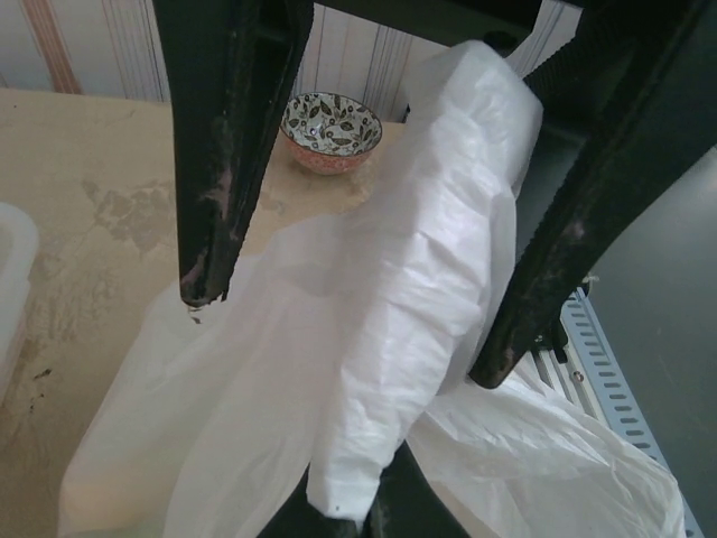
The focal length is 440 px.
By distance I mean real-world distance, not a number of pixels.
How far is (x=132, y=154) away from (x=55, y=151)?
77 mm

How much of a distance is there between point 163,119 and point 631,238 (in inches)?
23.83

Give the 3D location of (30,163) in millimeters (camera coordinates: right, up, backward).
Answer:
(-336, 107, -448)

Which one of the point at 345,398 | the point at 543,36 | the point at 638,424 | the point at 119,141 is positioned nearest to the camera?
the point at 345,398

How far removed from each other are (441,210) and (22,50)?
68.3 centimetres

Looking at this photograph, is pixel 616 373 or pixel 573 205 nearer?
pixel 573 205

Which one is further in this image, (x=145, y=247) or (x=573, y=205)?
(x=145, y=247)

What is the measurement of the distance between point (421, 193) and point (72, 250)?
16.63 inches

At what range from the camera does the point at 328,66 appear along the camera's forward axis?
599mm

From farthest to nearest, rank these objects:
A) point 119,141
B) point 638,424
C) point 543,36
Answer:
point 543,36, point 119,141, point 638,424

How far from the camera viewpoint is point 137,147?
19.32 inches

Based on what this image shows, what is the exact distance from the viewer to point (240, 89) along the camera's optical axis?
0.07 meters

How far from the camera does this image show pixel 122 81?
580 mm

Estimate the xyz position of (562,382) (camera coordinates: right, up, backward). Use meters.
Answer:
(0.195, -0.109, -0.405)

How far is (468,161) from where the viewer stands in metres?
0.07

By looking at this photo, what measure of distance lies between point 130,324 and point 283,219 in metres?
0.18

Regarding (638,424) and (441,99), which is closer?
(441,99)

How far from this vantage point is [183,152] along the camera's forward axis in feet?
0.22

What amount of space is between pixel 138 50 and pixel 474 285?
63.2 centimetres

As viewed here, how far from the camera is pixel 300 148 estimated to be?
0.47 metres

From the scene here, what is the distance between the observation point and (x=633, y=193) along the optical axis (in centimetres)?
6.3

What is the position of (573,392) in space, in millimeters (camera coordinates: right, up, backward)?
(202, -117, -400)

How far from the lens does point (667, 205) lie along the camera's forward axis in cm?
61.3
